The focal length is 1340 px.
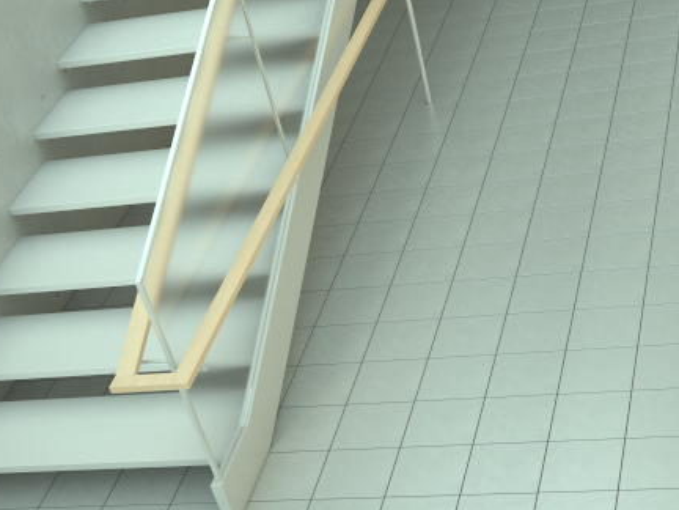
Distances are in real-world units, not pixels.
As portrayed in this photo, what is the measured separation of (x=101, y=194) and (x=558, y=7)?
149 inches

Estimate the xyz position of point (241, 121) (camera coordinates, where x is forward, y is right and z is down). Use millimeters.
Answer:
(6065, -408, -531)

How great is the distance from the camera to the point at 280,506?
557 centimetres

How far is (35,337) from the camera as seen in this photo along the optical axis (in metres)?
6.60

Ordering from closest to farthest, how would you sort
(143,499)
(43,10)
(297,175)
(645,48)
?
(143,499) → (297,175) → (43,10) → (645,48)

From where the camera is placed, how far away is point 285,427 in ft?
19.8

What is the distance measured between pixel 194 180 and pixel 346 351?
1.31m

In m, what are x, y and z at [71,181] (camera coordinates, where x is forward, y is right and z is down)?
(7.21, -1.35, -0.33)

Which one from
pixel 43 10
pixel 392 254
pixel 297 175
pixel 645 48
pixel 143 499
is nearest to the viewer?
pixel 143 499

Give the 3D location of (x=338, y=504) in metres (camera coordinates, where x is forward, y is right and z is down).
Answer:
(5.48, -0.01, 1.02)

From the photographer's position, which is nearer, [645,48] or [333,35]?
[333,35]

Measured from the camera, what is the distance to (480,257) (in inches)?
272

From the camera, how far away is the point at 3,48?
7.30 m

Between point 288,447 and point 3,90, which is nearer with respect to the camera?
point 288,447

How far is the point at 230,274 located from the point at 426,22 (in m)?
4.56

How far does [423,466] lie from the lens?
5562 millimetres

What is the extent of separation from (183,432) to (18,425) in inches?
34.2

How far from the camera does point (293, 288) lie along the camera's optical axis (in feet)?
21.0

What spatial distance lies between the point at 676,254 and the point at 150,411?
102 inches

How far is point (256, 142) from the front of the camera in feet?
20.4

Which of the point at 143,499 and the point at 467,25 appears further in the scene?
the point at 467,25

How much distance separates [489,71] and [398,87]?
58 cm

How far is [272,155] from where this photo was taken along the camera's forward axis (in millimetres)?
6371
